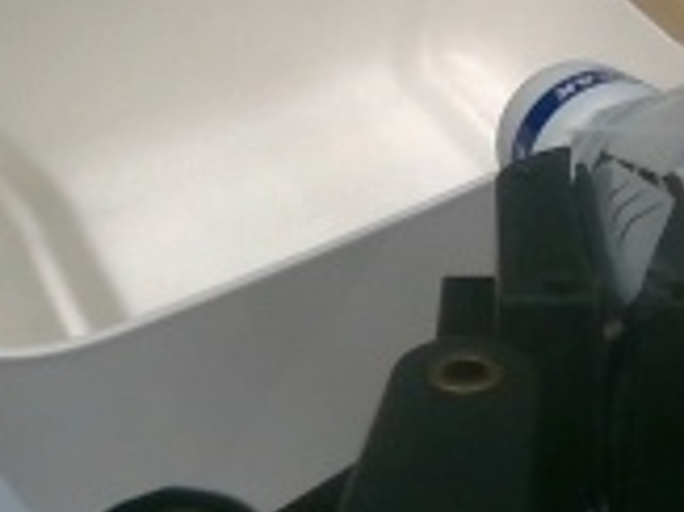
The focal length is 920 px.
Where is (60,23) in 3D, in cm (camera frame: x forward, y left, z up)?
(33.4, 9.7, 8.2)

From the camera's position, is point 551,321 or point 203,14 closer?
point 551,321

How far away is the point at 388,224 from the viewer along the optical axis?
192mm

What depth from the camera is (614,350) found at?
8.0 cm

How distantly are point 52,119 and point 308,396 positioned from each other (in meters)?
0.178

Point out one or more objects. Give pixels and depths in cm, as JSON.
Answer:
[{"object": "white bin", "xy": [237, 56], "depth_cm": 38.1}]

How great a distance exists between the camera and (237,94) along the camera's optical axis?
0.393m

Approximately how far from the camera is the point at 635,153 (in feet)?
0.391

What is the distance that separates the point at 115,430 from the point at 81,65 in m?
0.184

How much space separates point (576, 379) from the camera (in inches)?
3.12

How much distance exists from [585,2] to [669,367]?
30.4 centimetres

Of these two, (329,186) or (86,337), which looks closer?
(86,337)

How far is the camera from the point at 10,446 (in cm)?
20.7

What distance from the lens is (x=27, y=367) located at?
0.575 feet

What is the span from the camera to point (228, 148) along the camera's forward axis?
0.396 meters

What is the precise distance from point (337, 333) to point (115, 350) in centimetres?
5.7

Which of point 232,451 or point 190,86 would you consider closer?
point 232,451

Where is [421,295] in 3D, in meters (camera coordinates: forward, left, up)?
(0.226, -0.020, -0.010)
